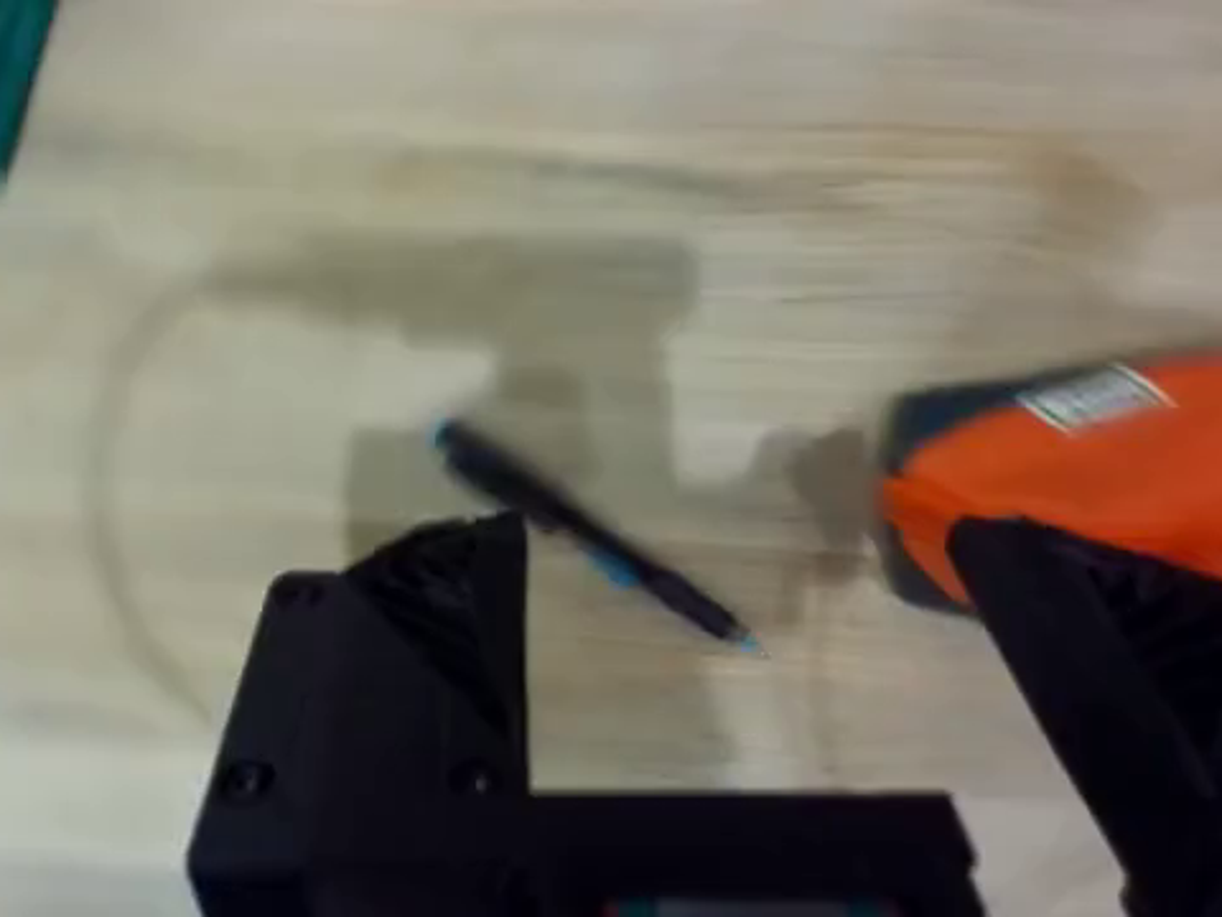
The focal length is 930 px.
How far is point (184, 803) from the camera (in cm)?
34.0
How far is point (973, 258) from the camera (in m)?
0.340
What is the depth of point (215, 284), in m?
0.327
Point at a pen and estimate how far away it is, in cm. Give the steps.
Pixel: (490, 469)
Opposite edges: (435, 433), (759, 649)
Size in pixels = √((759 − 435)² + (649 − 433)²) = 389 px
Physical size ≈ 14.5 cm
Distance from the camera = focal length × physical size / size in pixels = 930 × 14.5 / 389 = 34.7 cm
